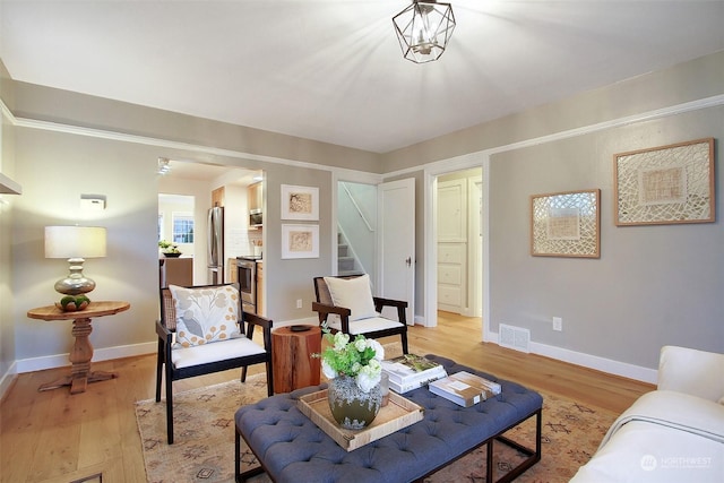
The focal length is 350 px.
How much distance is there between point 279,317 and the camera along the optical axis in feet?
14.7

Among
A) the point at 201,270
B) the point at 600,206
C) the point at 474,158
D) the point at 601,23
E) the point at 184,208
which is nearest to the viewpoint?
the point at 601,23

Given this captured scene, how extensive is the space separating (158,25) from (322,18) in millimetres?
1048

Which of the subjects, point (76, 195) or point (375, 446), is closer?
point (375, 446)

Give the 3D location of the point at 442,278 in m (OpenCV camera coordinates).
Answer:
(1.37, 0.63, 6.02)

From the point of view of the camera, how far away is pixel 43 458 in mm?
1871

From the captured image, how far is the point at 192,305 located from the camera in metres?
2.46

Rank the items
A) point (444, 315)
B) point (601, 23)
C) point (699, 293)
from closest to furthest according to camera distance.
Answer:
point (601, 23)
point (699, 293)
point (444, 315)

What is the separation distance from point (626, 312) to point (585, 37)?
7.20 feet

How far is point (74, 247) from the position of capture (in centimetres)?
278

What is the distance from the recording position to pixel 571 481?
765 millimetres

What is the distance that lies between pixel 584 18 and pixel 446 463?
2591mm

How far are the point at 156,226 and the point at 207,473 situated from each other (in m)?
2.65

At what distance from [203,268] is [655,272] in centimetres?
758

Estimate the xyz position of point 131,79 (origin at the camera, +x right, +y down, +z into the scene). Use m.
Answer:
(-1.94, -1.36, 2.98)

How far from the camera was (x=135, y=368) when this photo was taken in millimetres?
3223

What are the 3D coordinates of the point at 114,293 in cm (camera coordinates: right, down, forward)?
(-239, 50, 343)

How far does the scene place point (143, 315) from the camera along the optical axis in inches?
141

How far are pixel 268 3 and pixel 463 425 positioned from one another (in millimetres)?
2403

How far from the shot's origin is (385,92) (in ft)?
10.7

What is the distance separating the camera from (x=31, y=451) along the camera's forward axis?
6.33 feet

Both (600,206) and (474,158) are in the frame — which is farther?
(474,158)

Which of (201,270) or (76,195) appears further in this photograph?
(201,270)
